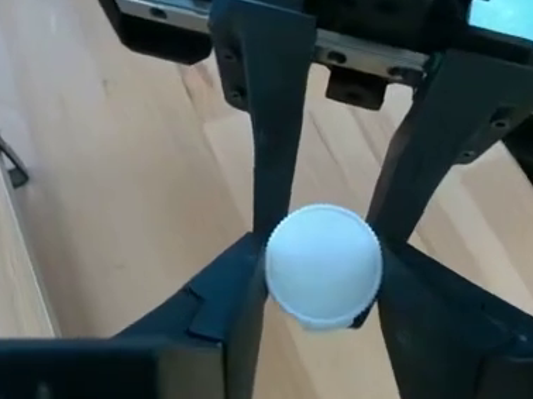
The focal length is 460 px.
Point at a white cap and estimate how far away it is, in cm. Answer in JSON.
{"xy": [325, 254], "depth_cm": 9.5}
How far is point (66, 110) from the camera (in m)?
0.28
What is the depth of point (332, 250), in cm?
9.5
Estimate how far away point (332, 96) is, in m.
0.17
